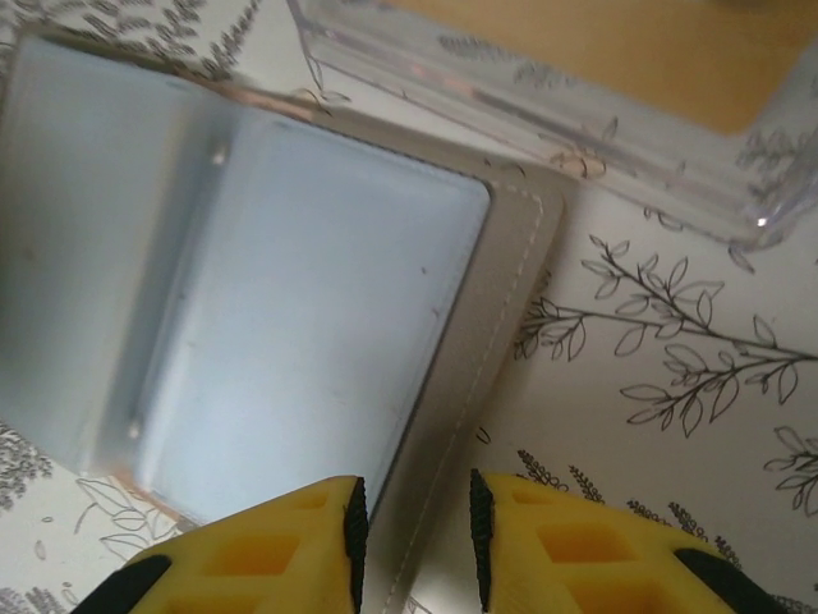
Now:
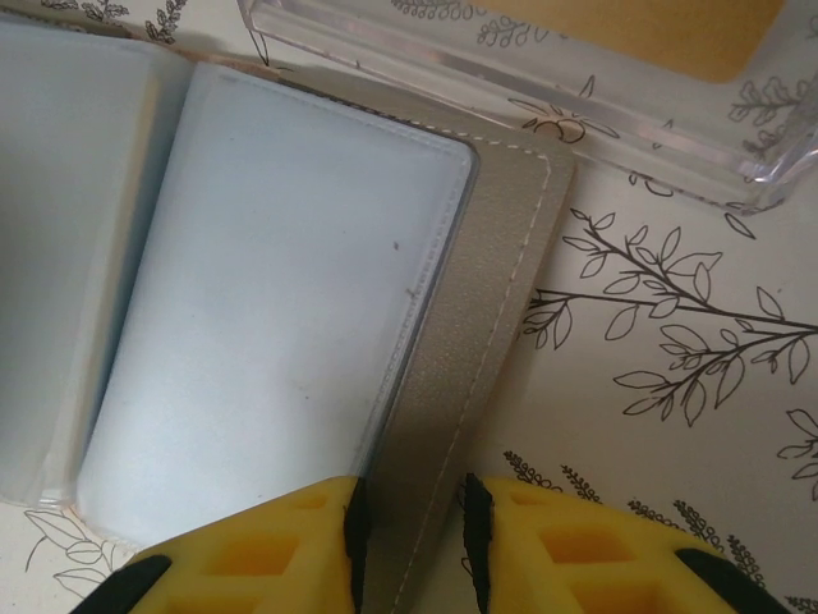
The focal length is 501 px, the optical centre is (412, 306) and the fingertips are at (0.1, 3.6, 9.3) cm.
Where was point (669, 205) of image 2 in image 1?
[678, 238]
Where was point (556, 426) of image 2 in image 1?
[567, 430]
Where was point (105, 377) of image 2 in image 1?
[142, 366]
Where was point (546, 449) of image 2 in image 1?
[558, 451]
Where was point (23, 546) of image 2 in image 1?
[74, 511]
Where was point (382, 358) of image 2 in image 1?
[410, 369]
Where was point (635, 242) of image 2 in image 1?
[647, 269]
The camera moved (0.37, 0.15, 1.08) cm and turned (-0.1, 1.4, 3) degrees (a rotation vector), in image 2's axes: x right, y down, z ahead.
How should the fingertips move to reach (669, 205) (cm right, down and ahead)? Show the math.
In image 1: (678, 238)
Lens distortion: small
Corrected for the turn = (678, 238) rotated by (0.1, -1.4, -3) degrees = (659, 225)
Shift in y = 225 - 205 = 20 px
Pixels from centre = 225 - 306 = -81 px
Depth = (focal length × move down - pixels from centre × move ahead) / shift = (501 × 0.15 - (-81) × 1.08) / 20 = (75.15 - (-87.48)) / 20 = 162.63 / 20 = 8.1 cm
Right of the camera = (x - centre x) × depth / focal length = (669 - 412) × 8.1 / 501 = 4.2 cm
Down from the camera = (y - centre y) × depth / focal length = (205 - 306) × 8.1 / 501 = -1.6 cm
Offset = (right, down, depth) - fingertips = (4.2, -1.6, 8.1) - (0.1, 3.6, 9.3) = (4.1, -5.2, -1.2) cm
Is that point where the fingertips would close? no
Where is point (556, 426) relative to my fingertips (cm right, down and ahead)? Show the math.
In image 1: (567, 430)
Lens distortion: small
Corrected for the turn = (567, 430) rotated by (0.1, -1.4, -3) degrees = (560, 420)
Shift in y = 420 - 426 = -6 px, too small to triangulate
Estimated depth ≈ 8.8 cm
Right of the camera = (x - centre x) × depth / focal length = (556 - 412) × 8.8 / 501 = 2.5 cm
Down from the camera = (y - centre y) × depth / focal length = (426 - 306) × 8.8 / 501 = 2.1 cm
Offset = (right, down, depth) - fingertips = (2.5, 2.1, 8.8) - (0.1, 3.6, 9.3) = (2.4, -1.5, -0.5) cm
Is that point where the fingertips would close? maybe
